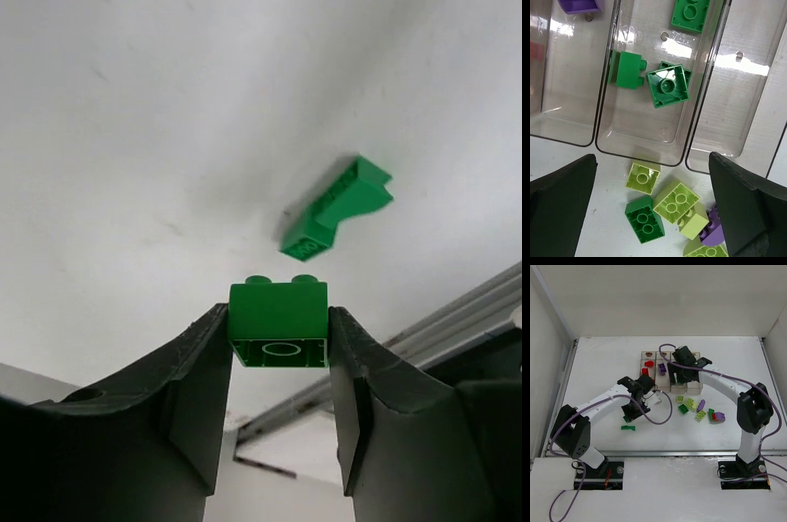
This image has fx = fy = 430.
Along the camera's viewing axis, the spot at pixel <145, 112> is 182 mm out.
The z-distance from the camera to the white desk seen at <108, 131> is 192 mm.
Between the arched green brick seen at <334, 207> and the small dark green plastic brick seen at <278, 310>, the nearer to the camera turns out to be the small dark green plastic brick.
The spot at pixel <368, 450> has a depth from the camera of 66 mm.
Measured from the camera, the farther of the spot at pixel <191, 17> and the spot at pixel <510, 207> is the spot at pixel <510, 207>.
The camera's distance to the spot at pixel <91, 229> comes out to 246 mm.
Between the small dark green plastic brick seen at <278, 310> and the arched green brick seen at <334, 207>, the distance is 72 mm.
